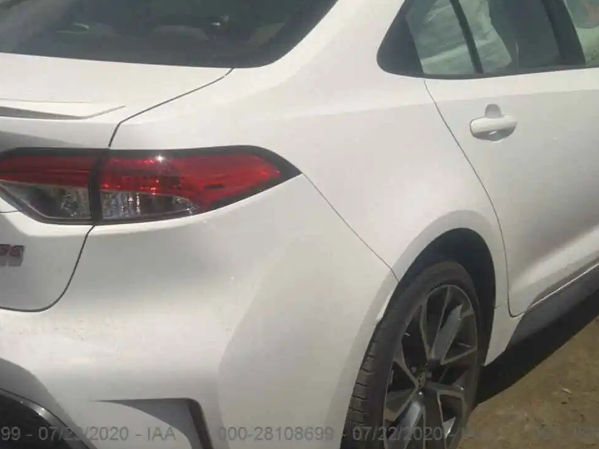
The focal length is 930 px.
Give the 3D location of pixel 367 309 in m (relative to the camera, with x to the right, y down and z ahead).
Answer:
(0.17, 0.21, 2.32)

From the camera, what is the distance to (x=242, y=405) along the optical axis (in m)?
2.09

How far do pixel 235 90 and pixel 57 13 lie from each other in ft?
3.09

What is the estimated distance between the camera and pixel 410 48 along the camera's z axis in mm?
2681

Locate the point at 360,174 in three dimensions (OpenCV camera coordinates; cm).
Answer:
(15, -12, 234)

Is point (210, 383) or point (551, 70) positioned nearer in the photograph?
point (210, 383)

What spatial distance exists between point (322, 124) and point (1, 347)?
921mm

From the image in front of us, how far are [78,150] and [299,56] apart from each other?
66cm

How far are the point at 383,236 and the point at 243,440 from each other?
0.62 meters

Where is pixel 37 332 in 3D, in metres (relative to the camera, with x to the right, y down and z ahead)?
(-0.58, 0.24, 2.01)

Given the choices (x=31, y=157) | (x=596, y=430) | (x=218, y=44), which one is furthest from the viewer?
(x=596, y=430)

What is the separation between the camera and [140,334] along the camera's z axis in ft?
6.57

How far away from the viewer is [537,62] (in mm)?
3295

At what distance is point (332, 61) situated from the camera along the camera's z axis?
2.40 metres

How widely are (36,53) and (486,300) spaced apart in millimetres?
1551

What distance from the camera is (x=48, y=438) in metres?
2.00

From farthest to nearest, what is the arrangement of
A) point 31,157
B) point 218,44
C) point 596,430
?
1. point 596,430
2. point 218,44
3. point 31,157

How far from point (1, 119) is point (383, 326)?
1085mm

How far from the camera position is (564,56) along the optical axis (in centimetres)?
346

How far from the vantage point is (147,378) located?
6.56 ft

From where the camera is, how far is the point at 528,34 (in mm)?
3320

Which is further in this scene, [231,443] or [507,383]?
[507,383]
